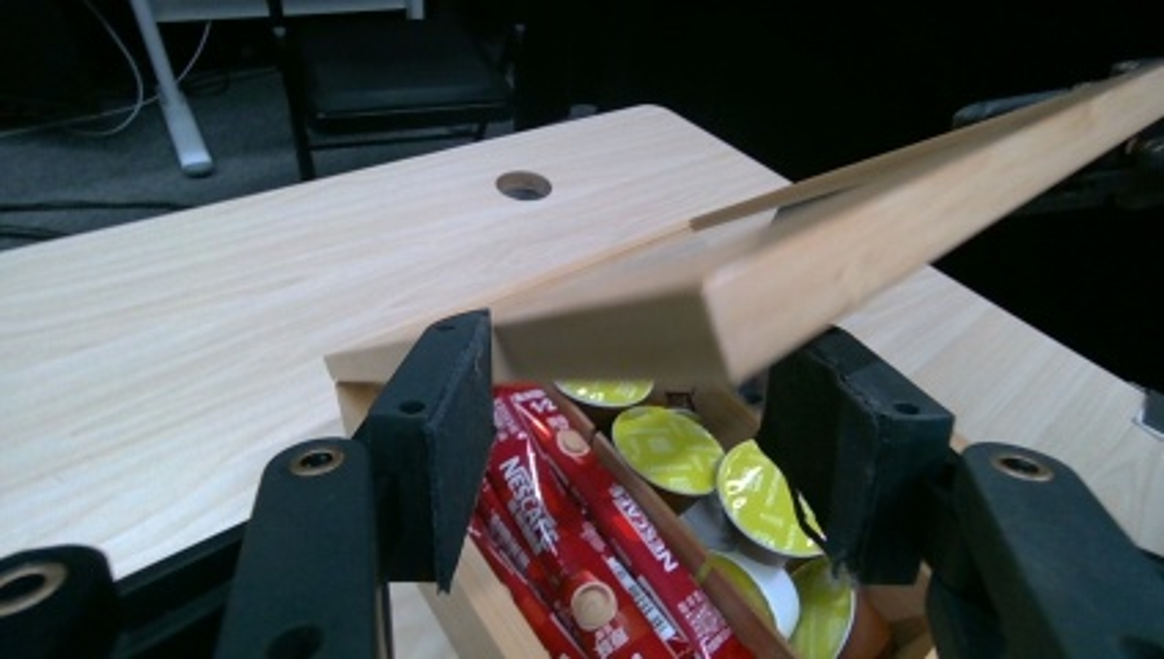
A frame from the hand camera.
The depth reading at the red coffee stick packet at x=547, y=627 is 7.9 inches.
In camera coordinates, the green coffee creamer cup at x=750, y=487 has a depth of 9.3 inches.
